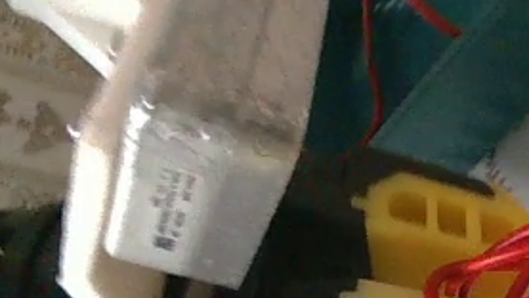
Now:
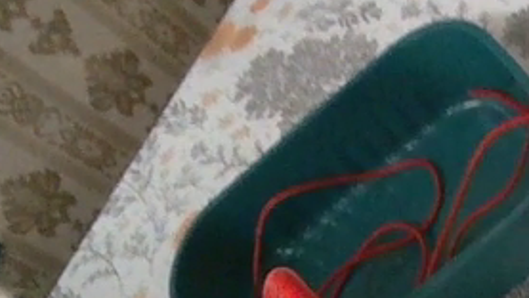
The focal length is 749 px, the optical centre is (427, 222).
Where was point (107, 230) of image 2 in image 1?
hidden
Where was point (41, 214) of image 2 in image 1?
hidden
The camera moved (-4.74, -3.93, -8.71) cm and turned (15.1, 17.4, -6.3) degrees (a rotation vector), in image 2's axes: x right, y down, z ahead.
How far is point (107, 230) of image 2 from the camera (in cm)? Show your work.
In image 1: hidden, so can't triangulate
Estimated depth ≈ 65.1 cm
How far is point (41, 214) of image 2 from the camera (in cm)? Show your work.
In image 1: hidden, so can't triangulate
Estimated depth ≈ 71.4 cm
